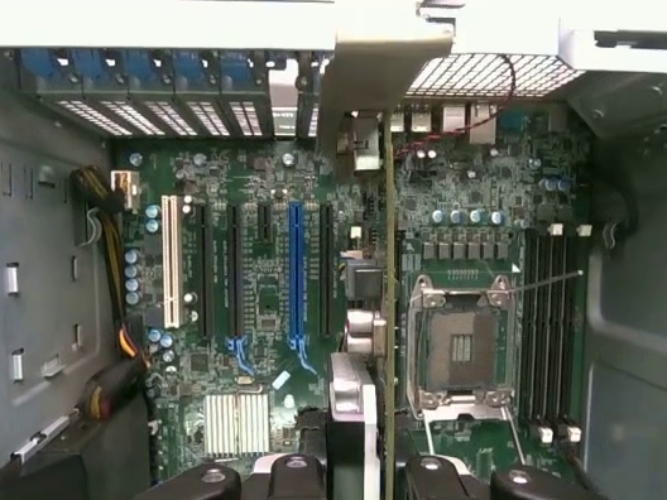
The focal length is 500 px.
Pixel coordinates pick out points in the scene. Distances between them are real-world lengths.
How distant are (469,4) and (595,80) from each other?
0.349 ft

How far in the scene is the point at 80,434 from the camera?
0.238 meters

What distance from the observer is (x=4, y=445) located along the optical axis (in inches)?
7.80

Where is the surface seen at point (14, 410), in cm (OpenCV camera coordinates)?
(-13.8, 7.0, 20.7)

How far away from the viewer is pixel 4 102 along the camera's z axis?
20.7cm

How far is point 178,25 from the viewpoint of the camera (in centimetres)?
18.2

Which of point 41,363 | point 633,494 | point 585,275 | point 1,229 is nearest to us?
point 1,229

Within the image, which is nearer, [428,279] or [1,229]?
[1,229]

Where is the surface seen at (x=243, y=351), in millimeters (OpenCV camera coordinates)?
(-61, 69, 334)

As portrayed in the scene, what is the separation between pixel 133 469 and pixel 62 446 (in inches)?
3.00

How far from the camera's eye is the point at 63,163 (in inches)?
10.32

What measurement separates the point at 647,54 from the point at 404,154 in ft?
0.479

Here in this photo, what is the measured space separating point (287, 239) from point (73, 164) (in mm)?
135

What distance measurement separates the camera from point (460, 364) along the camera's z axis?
1.140 feet

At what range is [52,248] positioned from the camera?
24.8 centimetres

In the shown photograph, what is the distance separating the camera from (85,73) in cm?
21.4

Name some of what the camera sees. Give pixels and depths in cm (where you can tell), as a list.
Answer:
- motherboard (249, 345): 33.7 cm
- gpu (389, 283)
- cpu socket (457, 345): 34.8 cm
